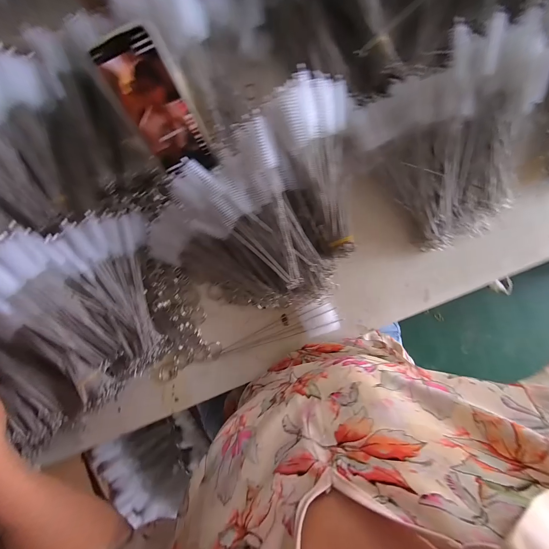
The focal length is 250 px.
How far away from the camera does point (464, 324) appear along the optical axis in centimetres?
104.2

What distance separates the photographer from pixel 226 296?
0.385 m

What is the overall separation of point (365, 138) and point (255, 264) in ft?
0.718

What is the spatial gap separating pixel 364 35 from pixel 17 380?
2.224 feet

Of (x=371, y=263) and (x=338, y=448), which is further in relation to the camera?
(x=371, y=263)

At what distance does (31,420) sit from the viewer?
36.2cm

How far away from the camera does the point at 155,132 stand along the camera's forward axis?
1.068ft

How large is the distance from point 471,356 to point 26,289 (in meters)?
1.396

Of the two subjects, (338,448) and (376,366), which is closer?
(338,448)

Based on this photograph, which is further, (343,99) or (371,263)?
(371,263)

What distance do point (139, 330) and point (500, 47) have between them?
0.543 m

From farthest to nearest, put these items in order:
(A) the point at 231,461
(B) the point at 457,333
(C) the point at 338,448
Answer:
(B) the point at 457,333
(A) the point at 231,461
(C) the point at 338,448

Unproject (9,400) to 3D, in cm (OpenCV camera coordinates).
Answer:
(-37.5, 17.8, 35.6)

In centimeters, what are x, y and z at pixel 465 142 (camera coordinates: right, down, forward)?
(23.9, -16.5, 31.5)

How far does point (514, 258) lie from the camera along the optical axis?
1.211 ft

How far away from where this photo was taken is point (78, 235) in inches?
13.29

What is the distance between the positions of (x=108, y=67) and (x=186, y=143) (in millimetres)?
105

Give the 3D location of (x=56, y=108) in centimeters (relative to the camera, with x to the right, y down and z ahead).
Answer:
(-30.8, -23.5, 35.5)

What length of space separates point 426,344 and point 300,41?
115.1cm

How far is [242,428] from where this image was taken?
0.809ft

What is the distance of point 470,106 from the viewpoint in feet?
0.973

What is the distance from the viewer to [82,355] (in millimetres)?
355

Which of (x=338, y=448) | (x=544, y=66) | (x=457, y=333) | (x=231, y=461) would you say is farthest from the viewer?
(x=457, y=333)
